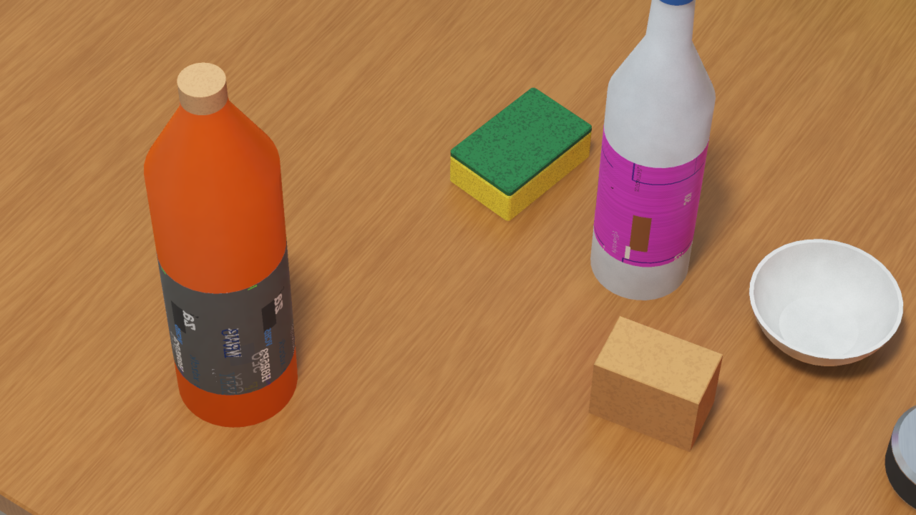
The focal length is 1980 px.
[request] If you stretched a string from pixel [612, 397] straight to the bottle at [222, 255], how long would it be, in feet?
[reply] 1.0 ft
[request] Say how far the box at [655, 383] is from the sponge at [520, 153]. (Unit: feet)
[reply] 0.8 ft
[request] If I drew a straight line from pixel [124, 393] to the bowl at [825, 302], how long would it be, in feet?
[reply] 1.7 ft
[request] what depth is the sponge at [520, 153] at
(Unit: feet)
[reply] 5.1 ft
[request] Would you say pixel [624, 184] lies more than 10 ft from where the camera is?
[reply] No
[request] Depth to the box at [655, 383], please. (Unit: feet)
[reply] 4.6 ft
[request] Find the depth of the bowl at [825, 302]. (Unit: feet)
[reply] 4.9 ft
